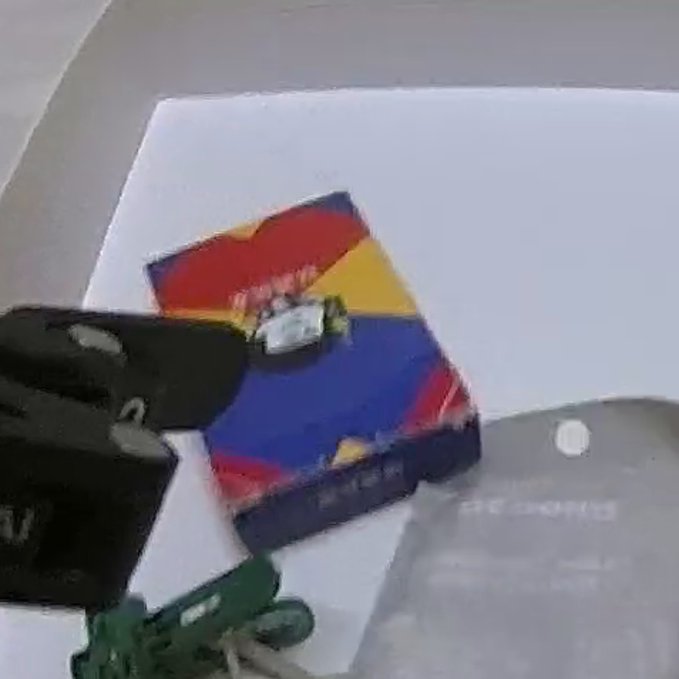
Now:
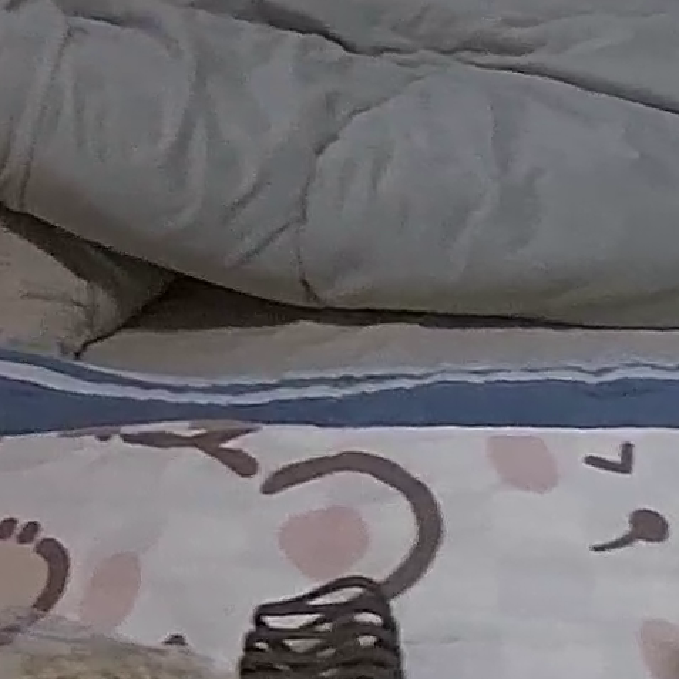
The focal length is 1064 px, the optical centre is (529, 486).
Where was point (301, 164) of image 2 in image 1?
out of view
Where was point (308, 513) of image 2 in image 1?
out of view
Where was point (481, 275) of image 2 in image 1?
out of view
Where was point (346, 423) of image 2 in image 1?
out of view
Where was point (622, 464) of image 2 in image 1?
out of view
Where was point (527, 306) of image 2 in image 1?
out of view
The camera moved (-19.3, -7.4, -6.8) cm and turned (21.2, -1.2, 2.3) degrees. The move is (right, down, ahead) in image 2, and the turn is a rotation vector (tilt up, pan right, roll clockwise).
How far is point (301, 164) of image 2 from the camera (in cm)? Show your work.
Match in image 1: out of view, so can't triangulate
Depth ≈ 64.9 cm
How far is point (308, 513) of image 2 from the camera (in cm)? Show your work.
Match in image 1: out of view, so can't triangulate
Depth ≈ 49.4 cm
